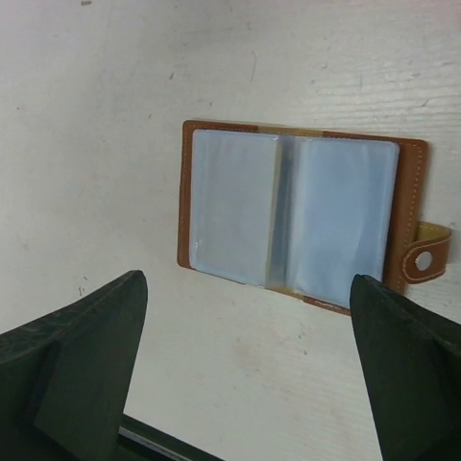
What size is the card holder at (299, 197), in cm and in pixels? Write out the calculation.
Physical span: about 17.6 cm
Edge pixels: (180, 207), (450, 231)
Apparent span = sqrt((450 - 180)^2 + (231 - 207)^2) = 271 px
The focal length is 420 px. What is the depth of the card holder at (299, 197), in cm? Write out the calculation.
Distance = focal length * physical span / apparent span = 420 * 17.6 / 271 = 27.3 cm
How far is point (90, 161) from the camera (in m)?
0.342
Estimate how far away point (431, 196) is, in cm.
22.0
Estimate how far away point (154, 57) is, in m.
0.292
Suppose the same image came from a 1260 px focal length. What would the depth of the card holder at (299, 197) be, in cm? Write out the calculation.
Distance = focal length * physical span / apparent span = 1260 * 17.6 / 271 = 81.8 cm
